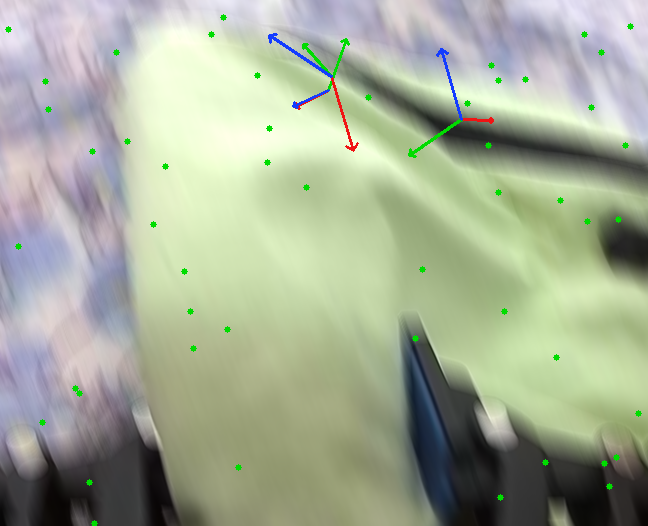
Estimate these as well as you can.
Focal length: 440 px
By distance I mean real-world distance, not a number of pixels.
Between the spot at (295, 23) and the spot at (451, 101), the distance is 186 millimetres.
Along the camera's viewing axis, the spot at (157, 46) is 170 millimetres out.
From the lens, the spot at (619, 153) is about 193 millimetres away.
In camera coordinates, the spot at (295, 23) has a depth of 328 millimetres.
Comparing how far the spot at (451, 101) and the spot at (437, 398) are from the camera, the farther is the spot at (451, 101).
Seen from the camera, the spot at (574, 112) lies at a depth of 217 millimetres.
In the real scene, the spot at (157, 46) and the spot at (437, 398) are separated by 180 millimetres, point to point.
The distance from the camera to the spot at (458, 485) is 72 millimetres.
